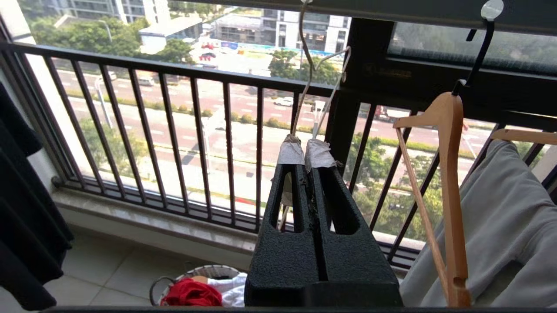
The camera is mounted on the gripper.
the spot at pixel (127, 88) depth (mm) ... 1190
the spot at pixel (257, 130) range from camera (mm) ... 1140
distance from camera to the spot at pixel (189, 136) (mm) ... 1258
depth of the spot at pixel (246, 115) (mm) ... 1112
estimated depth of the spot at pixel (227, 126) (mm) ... 1170
